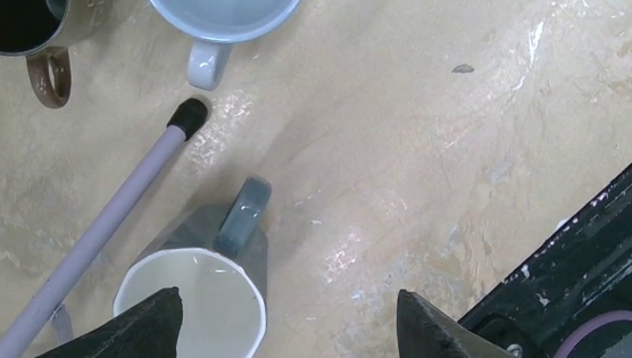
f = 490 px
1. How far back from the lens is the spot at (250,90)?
I'd estimate 338 millimetres.
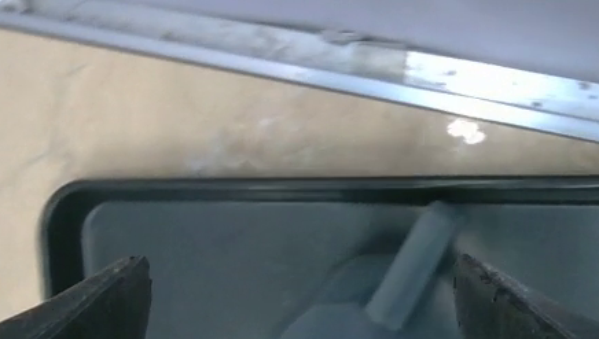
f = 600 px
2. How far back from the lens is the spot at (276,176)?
I'd estimate 296 millimetres.
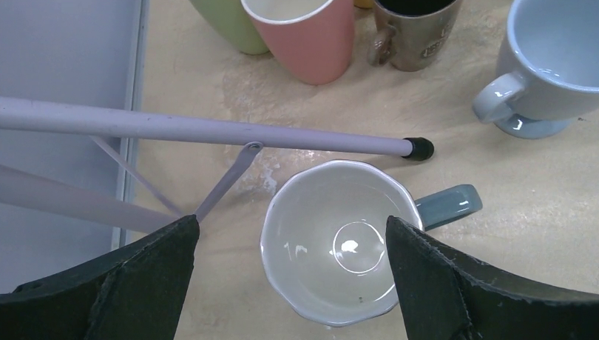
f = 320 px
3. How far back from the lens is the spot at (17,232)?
I'd estimate 293 millimetres.
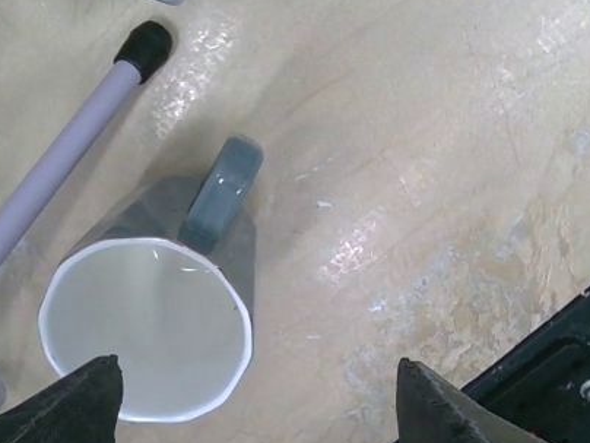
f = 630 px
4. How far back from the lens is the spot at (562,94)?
I'd estimate 312 millimetres.
